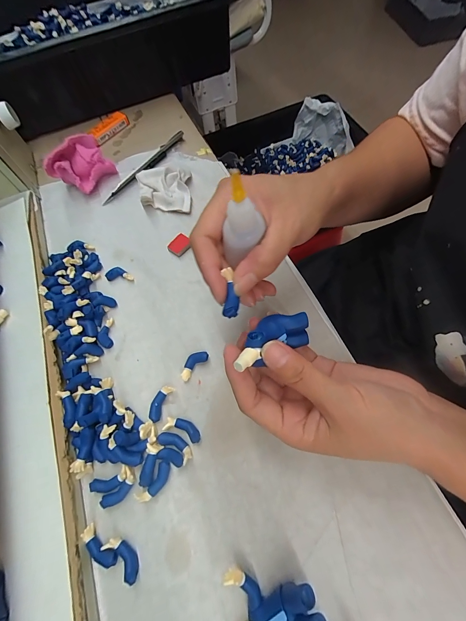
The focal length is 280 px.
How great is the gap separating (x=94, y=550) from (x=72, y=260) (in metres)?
0.236

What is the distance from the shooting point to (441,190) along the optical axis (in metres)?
0.219

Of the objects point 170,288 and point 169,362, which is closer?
point 169,362

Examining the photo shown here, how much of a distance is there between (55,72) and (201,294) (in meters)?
0.345

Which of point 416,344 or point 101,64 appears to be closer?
point 416,344

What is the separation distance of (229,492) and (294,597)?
0.064m

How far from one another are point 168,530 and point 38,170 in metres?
0.438

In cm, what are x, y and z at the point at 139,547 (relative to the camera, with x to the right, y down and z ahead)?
(-6.3, 15.9, 19.2)

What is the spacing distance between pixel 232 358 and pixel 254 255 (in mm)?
60

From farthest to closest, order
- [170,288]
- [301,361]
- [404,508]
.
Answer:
[170,288]
[404,508]
[301,361]

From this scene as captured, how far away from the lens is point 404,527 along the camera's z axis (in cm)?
18.4

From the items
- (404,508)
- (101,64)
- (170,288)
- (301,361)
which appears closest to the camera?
(301,361)

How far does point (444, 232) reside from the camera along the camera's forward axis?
0.207 meters

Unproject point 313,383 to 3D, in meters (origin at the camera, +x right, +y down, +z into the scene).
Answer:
(0.045, 0.041, 0.159)

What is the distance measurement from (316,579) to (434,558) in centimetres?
7.4

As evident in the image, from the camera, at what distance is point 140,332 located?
10.26 inches

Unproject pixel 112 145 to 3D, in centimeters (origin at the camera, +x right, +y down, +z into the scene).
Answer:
(-16.3, -22.3, 38.4)

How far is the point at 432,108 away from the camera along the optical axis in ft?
0.819

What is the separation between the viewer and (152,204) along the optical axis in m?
0.325

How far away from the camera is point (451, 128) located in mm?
243

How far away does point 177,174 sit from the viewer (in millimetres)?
326

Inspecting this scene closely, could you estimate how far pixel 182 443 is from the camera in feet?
0.695

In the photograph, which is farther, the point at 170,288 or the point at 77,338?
the point at 170,288
